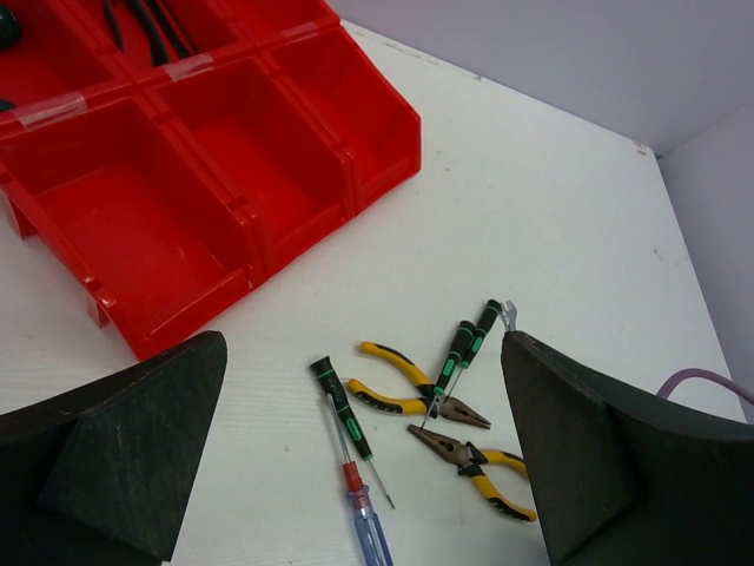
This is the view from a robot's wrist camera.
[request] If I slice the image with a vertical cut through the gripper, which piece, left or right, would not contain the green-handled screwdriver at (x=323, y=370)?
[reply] right
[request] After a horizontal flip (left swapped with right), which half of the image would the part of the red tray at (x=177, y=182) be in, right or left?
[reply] right
